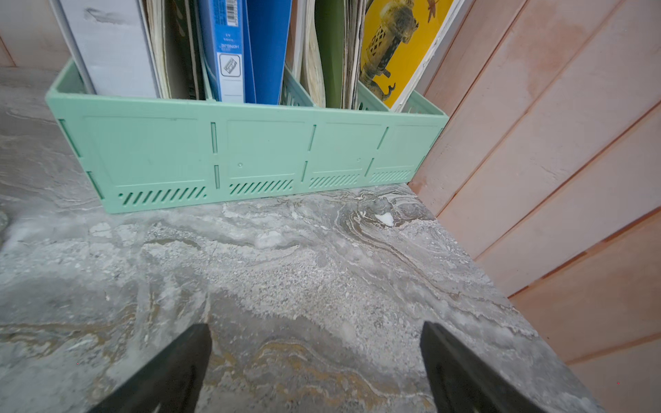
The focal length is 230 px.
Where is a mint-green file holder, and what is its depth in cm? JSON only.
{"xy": [161, 152], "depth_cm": 16.8}
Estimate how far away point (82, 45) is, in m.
0.155
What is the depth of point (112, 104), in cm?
13.9
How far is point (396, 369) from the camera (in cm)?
16.2
